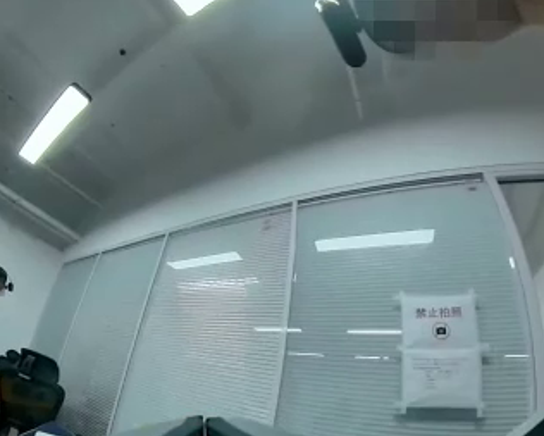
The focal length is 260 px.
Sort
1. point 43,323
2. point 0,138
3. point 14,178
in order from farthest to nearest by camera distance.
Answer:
point 14,178
point 43,323
point 0,138

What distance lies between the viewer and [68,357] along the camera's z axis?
1.830 metres

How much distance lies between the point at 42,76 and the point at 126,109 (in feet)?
3.783

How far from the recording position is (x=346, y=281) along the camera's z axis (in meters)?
1.333

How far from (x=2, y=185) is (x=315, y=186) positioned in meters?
3.718

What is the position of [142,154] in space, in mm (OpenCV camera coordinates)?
(-1653, -911, 3199)

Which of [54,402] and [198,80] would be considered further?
[198,80]

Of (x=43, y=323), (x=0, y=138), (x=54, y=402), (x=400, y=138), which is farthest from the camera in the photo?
(x=43, y=323)

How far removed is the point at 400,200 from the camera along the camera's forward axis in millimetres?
1508

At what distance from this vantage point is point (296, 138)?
2231 millimetres

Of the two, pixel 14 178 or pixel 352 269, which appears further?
pixel 14 178

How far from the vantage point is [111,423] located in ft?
4.046

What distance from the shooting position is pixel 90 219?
335.0cm

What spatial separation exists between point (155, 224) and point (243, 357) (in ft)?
5.421

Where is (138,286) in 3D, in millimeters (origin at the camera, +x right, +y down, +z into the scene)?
(-1134, 563, 1968)

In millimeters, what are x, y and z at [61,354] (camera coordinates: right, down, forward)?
(-2226, 1382, 1911)

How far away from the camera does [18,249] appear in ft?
8.630

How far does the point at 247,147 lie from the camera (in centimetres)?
246.1

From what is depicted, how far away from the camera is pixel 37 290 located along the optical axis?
2.687m

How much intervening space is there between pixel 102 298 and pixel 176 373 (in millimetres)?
1359

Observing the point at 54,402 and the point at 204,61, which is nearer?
the point at 54,402

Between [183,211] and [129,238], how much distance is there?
29.19 inches

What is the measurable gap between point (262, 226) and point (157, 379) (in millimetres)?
1263
